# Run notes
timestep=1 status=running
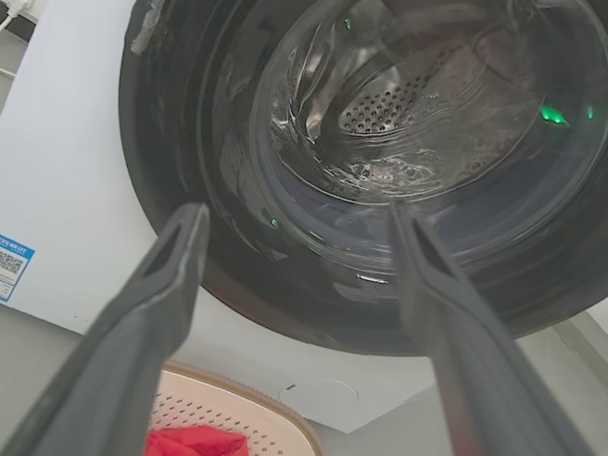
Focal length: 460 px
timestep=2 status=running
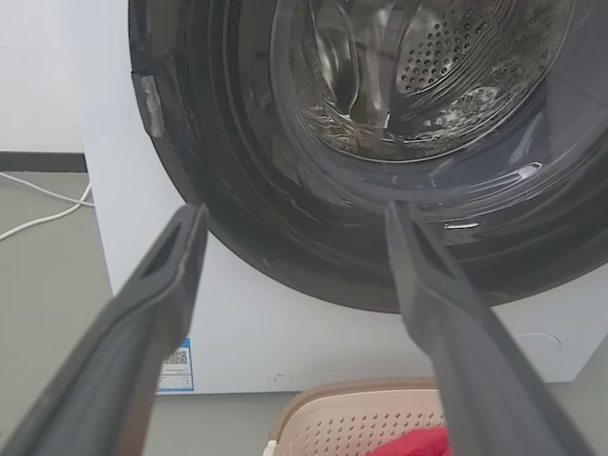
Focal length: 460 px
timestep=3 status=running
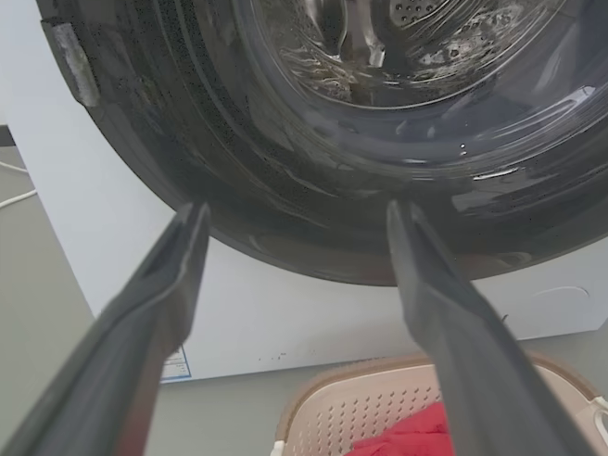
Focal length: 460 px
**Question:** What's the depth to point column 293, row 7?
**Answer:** roughly 11.7 in

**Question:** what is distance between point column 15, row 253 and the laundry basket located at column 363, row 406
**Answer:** roughly 24.6 in

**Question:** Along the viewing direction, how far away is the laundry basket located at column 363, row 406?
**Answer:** roughly 18.7 in

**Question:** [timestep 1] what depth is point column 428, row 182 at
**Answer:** roughly 19.3 in

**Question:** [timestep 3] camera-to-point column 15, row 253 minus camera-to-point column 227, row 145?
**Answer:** roughly 17.9 in

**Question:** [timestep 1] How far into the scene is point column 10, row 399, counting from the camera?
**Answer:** roughly 20.4 in

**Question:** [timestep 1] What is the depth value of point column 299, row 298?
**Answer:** roughly 18.8 in

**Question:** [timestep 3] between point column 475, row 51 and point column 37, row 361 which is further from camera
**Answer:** point column 37, row 361

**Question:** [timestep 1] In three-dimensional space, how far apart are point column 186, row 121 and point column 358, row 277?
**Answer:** roughly 9.3 in

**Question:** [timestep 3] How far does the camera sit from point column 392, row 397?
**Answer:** roughly 18.8 in

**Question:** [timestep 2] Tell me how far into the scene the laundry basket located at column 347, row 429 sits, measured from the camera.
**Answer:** roughly 20.9 in

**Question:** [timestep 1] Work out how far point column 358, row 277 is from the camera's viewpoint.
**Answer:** roughly 18.8 in

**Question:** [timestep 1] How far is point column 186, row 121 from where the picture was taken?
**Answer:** roughly 14.0 in

